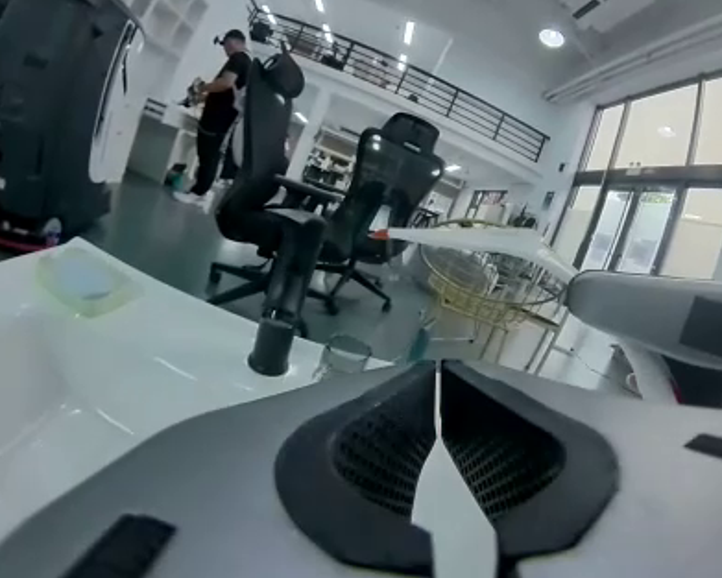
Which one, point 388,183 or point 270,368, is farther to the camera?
point 388,183

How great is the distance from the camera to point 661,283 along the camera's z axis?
0.227ft

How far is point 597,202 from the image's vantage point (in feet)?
11.65

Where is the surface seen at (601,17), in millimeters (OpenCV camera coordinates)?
(3643, -4270, 2006)

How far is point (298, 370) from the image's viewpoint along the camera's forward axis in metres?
0.34

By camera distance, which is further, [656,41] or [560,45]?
[560,45]

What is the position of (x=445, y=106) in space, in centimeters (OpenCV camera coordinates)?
(160.1, -371.5, 470.4)

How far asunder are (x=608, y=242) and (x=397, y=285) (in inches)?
147.84

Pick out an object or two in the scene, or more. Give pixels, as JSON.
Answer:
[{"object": "blade", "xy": [460, 237]}]

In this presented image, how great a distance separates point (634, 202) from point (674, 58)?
98.31 inches

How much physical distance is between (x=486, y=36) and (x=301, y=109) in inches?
160.66

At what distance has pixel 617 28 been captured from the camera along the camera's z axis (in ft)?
6.86

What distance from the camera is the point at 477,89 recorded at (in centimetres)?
443.8

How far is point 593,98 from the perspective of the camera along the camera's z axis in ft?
11.51

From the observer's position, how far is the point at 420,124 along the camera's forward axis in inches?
49.17

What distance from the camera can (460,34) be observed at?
12.559 ft

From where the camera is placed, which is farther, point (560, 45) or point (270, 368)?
point (560, 45)

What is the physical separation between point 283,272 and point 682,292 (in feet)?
0.97
